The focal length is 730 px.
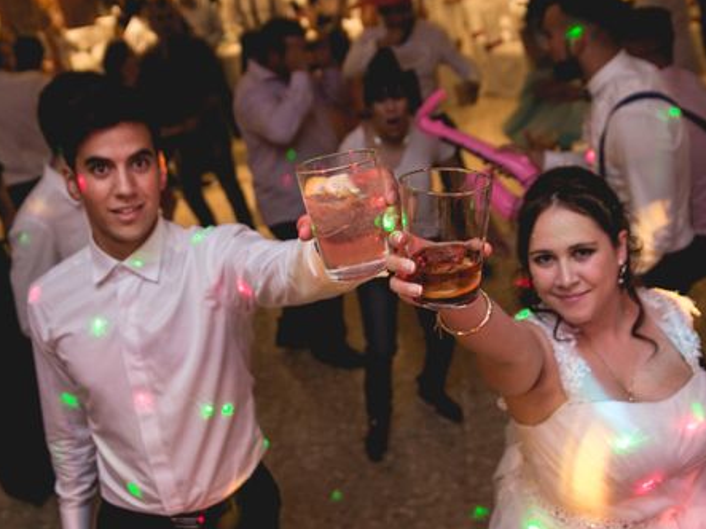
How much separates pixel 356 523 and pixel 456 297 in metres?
1.80

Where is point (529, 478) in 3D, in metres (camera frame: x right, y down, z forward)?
(0.37, 0.45, 1.54)

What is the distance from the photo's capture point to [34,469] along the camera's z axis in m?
2.89

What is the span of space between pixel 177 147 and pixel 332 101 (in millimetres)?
1048

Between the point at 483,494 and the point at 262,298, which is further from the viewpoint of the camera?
the point at 483,494

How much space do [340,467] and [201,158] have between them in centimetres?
236

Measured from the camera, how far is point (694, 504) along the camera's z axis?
1.43 metres

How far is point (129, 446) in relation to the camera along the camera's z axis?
1404 millimetres

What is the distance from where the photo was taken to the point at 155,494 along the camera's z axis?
4.61 feet

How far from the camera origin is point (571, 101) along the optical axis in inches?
129

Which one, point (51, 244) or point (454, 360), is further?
point (454, 360)

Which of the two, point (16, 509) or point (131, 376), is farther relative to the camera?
point (16, 509)

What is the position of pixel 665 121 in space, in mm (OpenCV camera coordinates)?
(854, -390, 2015)

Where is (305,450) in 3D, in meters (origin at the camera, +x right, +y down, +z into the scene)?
(-0.19, 0.75, 2.93)

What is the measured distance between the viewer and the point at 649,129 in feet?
6.59

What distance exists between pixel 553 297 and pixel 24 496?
2.42 m

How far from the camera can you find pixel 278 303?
129 centimetres

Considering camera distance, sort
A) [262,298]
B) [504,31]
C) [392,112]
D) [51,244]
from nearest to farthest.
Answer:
[262,298]
[51,244]
[392,112]
[504,31]

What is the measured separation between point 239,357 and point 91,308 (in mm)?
303

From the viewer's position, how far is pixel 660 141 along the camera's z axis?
2.00 metres

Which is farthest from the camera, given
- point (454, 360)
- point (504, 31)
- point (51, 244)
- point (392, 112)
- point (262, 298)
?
point (504, 31)

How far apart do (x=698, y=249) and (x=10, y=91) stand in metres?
3.51

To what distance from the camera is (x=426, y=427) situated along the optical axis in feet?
9.49
